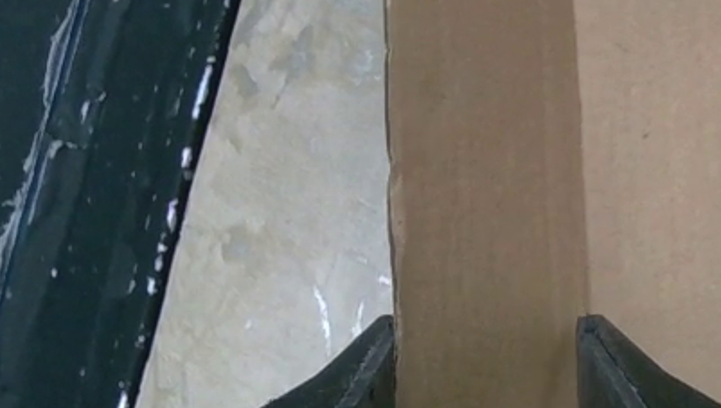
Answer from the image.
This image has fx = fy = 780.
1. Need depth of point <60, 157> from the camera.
312 millimeters.
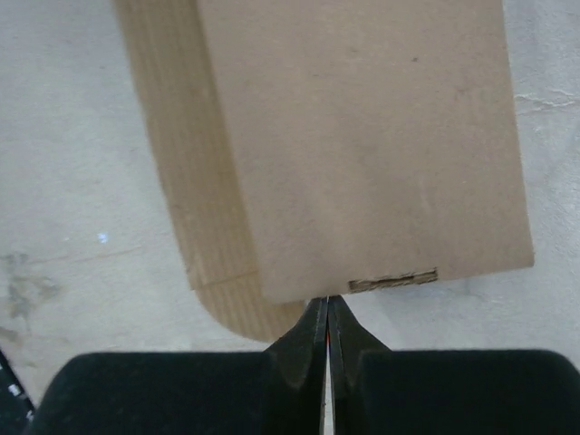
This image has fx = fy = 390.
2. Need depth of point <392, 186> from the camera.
125 millimeters.
